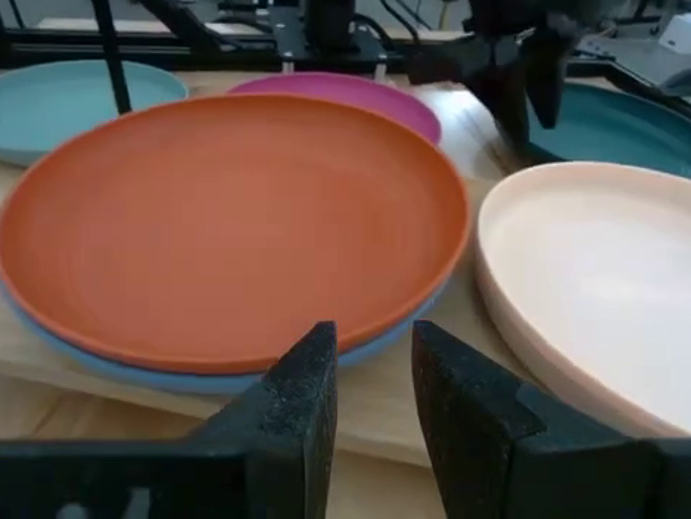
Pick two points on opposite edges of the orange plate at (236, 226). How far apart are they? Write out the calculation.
Physical size ≈ 17.9 cm
Edges: (6, 298), (462, 181)
Size in pixels = √((462 - 6)² + (298 - 181)²) = 471 px
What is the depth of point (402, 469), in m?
0.20
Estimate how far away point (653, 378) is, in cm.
19.1
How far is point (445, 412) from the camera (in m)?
0.09
